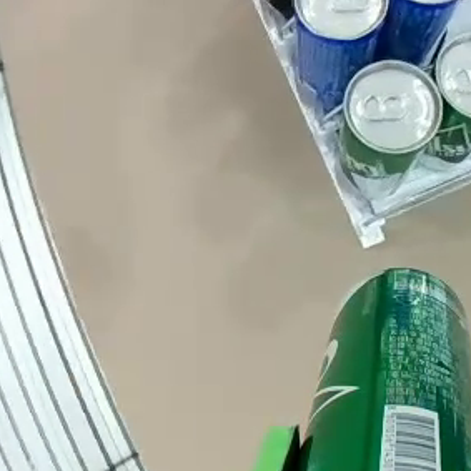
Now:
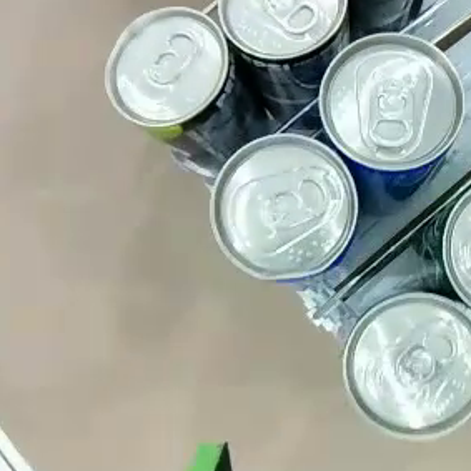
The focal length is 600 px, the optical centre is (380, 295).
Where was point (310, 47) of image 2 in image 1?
out of view
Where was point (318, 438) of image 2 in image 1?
[286, 235]
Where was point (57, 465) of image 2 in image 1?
[66, 206]
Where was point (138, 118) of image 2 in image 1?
out of view
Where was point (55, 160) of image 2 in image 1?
out of view
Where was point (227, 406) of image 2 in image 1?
[224, 191]
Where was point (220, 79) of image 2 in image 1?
out of view
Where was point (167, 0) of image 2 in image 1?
out of view
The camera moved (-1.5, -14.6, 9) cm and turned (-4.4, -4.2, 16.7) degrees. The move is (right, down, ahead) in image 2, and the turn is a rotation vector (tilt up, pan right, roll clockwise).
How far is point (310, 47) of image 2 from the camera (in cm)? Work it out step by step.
Same point in image 1: out of view, so can't triangulate
Estimated depth ≈ 21.8 cm
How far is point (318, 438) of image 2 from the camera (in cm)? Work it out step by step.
Same point in image 1: (286, 235)
Lens distortion: small
Without the rotation = (286, 235) rotated by (4.4, 4.2, -16.7) degrees = (310, 213)
Shift in y = 213 - 438 = -225 px
Pixels from centre = 213 - 295 = -82 px
Depth = (focal length × move down - pixels from centre × move ahead) / shift = (600 × (-14.6) - (-82) × 9) / (-225) = (-8760 - (-738)) / (-225) = -8022 / (-225) = 35.7 cm
